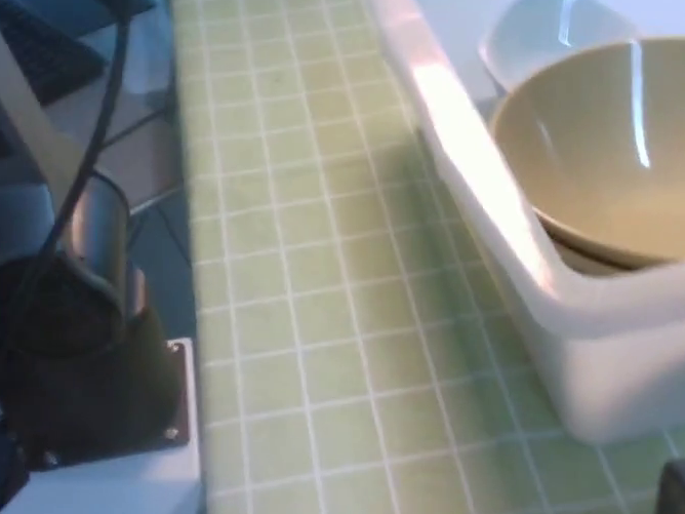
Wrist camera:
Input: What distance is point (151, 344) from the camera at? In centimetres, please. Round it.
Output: 51cm.
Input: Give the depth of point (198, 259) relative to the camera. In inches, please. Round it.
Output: 25in.
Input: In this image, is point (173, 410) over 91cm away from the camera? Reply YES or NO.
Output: NO.
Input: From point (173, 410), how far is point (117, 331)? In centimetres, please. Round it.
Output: 9cm.
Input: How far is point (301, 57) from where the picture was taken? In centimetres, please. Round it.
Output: 82cm.
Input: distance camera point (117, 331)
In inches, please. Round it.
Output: 19in.
